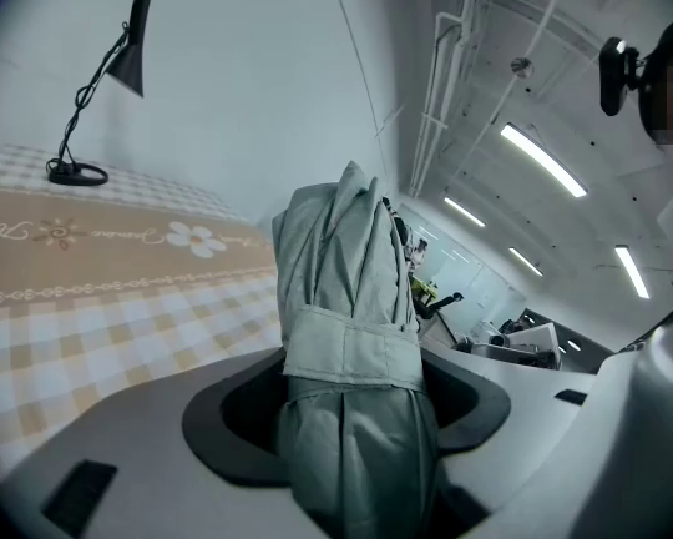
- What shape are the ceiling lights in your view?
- The ceiling lights are long, narrow strips.
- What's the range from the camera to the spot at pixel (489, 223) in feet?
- about 13.5ft
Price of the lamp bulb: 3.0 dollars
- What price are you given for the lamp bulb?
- The lamp bulb is priced at 3.0 dollars.
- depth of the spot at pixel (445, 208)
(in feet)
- about 14.8ft
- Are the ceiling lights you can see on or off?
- Switched on
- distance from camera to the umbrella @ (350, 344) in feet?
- about 0.3ft
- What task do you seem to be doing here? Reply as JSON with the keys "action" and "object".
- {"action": "holding or handling", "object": "folded grey-green umbrella"}
